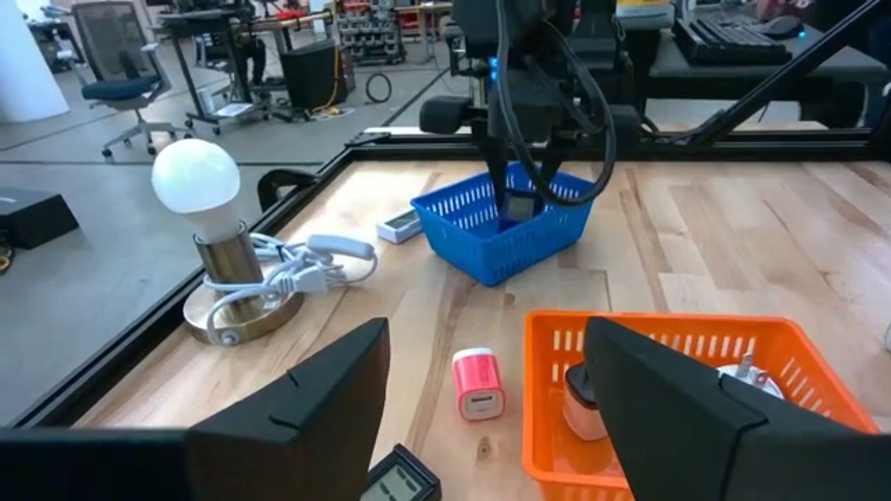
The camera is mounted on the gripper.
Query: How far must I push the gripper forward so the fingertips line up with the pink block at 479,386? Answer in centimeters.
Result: roughly 13.0 centimeters
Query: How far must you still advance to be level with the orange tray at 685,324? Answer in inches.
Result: roughly 5.3 inches
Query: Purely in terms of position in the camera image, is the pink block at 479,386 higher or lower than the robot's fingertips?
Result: lower
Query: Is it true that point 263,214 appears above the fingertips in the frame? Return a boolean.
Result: true
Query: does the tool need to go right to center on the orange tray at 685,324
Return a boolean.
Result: true
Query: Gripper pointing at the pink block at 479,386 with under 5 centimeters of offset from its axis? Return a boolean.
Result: false
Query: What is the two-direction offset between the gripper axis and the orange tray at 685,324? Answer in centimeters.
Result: 12.6 centimeters right; 7.1 centimeters down
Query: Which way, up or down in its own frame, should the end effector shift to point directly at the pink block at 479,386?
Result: down
